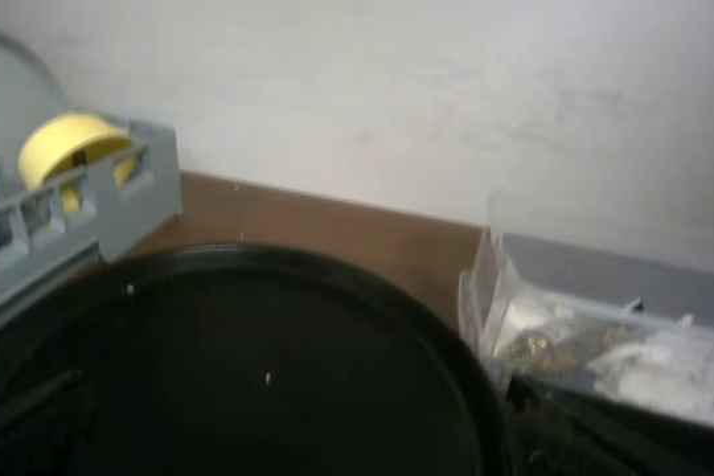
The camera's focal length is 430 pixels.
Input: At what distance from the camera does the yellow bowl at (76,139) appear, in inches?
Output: 15.8 inches
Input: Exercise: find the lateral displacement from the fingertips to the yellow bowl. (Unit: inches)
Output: 8.3 inches to the left
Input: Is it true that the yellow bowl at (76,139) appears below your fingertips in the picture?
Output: no
